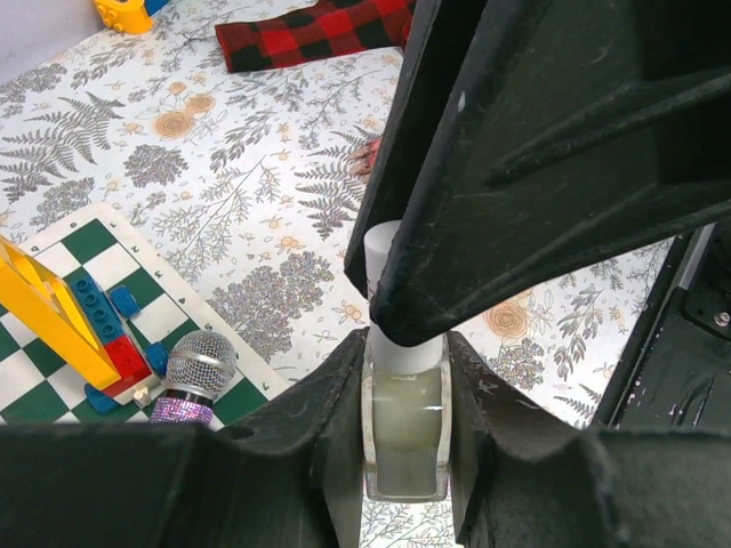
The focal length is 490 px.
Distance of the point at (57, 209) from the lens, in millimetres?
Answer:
501
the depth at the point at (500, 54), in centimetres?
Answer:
7.2
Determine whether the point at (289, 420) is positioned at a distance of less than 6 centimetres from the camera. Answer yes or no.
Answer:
No
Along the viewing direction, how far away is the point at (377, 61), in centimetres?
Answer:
62.3
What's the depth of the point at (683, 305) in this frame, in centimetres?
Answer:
45.5
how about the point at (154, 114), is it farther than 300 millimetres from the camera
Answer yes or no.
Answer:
Yes
